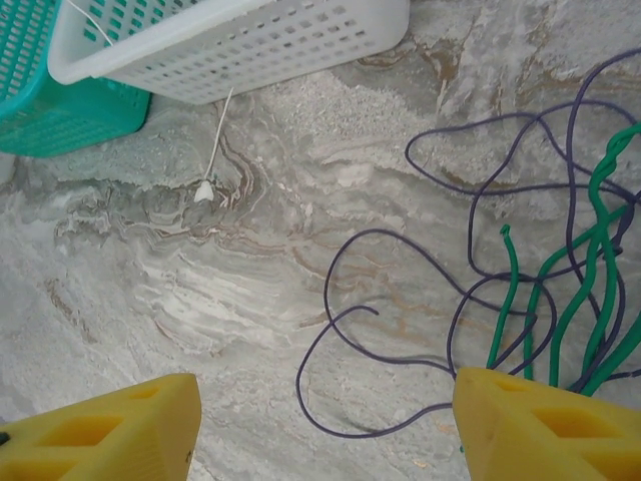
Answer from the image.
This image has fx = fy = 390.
How far does the hand have to reach forward to get level with the white slotted basket at column 251, row 51 in cm? Return JSON. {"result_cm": 19.7}
Is the white slotted basket at column 251, row 51 higher or lower than the gripper's aim point in the wrist camera, and by what distance in cm? Return JSON. Positive means up. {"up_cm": 7.5}
Sideways, where's the white slotted basket at column 251, row 51 compared to the fingertips in cm? Return JSON. Count left as positive. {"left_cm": 4.3}
